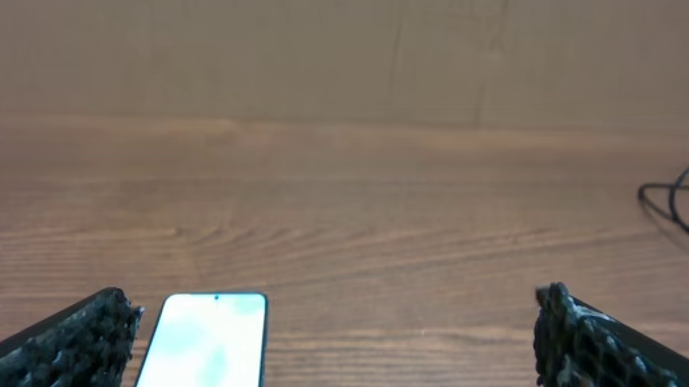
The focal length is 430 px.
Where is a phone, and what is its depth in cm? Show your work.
Position in the image: (203, 360)
Edge pixels: (150, 344), (265, 344)
Span in the image = 265 − 150 = 115 px
True span ≈ 7.5 cm
Distance = focal length × true span ÷ span in the image = 430 × 7.5 ÷ 115 = 28.0 cm
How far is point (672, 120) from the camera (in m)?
0.706
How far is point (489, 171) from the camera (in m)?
0.544
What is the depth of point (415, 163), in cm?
54.5
